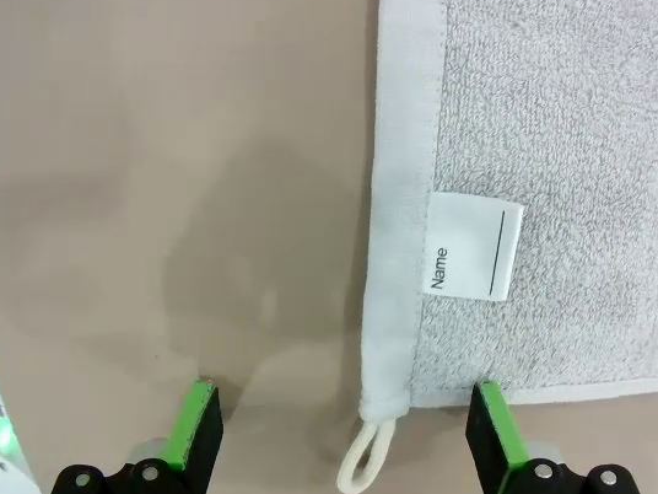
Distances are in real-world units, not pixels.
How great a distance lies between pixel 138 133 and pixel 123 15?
0.120 feet

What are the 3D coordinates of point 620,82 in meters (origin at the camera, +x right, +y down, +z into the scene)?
(0.090, -0.053, 0.111)

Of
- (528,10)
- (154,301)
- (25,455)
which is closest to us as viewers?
(528,10)

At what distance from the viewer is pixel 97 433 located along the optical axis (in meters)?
0.15

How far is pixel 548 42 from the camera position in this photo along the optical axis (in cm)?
11.0

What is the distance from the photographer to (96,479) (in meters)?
0.09

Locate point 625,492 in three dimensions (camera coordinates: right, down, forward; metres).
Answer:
(0.072, 0.059, 0.079)

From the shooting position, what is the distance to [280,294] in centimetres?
13.1

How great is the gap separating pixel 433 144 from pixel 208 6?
7.4 cm

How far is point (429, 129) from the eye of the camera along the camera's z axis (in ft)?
0.39

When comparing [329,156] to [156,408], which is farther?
[156,408]

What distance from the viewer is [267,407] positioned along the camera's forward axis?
0.466 ft

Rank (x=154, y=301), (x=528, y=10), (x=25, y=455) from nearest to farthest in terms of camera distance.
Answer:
(x=528, y=10) < (x=154, y=301) < (x=25, y=455)

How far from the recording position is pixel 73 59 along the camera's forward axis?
0.365 feet

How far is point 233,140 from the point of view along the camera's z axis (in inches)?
4.68

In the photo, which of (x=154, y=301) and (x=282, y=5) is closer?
(x=282, y=5)

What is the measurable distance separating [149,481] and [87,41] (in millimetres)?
123

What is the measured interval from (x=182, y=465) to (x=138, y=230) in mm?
68

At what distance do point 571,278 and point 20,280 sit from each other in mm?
187

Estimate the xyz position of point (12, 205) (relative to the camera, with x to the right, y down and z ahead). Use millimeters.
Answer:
(-107, -15, 123)

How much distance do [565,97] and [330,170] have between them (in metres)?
0.07

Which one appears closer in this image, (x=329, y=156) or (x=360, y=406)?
(x=329, y=156)

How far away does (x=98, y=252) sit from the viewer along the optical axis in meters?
0.13
